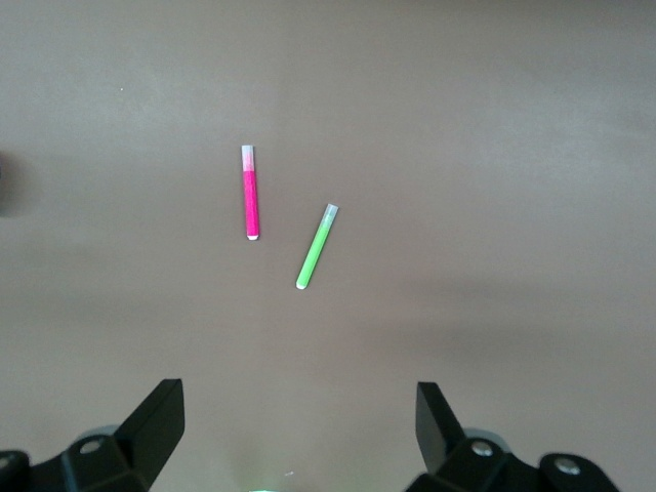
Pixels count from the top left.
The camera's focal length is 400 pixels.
State whether the gripper appears to the left or right of the magenta-pink pen at 250,193 in the photo. right
If the gripper's fingertips can travel only 10 inches, is the green pen at 317,247 out of reach? yep
